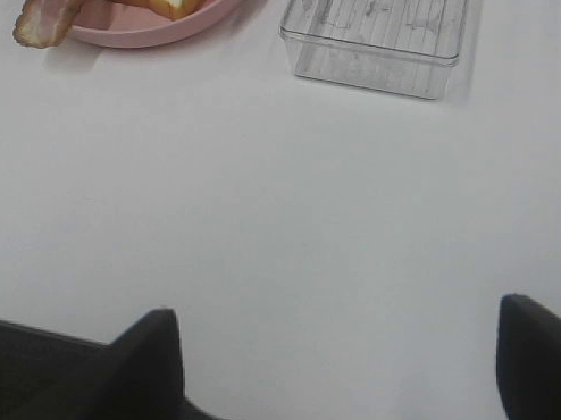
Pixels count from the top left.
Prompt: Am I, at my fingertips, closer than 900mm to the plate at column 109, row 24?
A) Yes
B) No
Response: A

